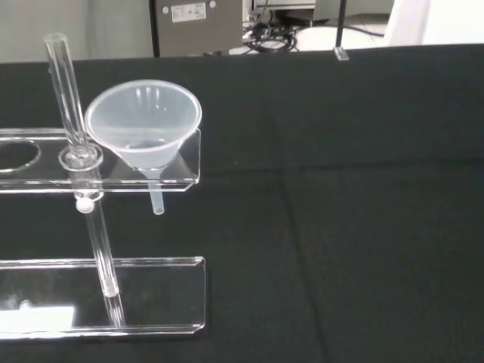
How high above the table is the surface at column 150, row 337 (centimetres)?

0.0 cm.

